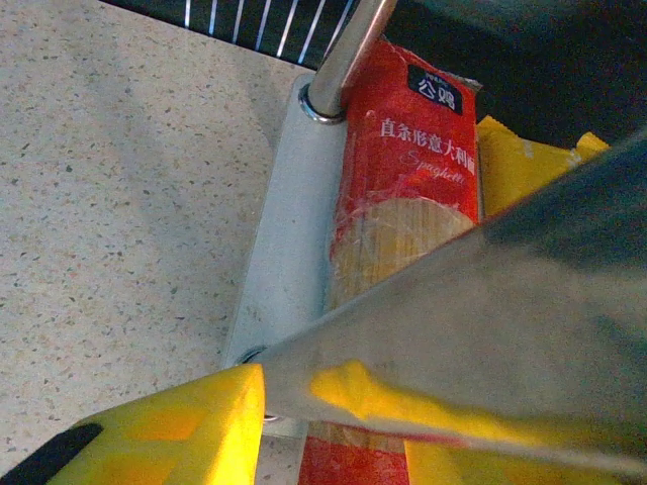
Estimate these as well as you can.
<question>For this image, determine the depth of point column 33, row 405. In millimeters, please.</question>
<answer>186 mm.</answer>
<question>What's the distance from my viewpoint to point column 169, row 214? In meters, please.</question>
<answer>0.243 m.</answer>
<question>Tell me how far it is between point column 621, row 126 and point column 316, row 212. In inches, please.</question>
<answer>13.8 in.</answer>
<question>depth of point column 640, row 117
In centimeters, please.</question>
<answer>36.3 cm.</answer>
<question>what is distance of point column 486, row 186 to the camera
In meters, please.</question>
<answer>0.241 m.</answer>
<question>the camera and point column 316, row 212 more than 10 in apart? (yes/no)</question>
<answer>No.</answer>
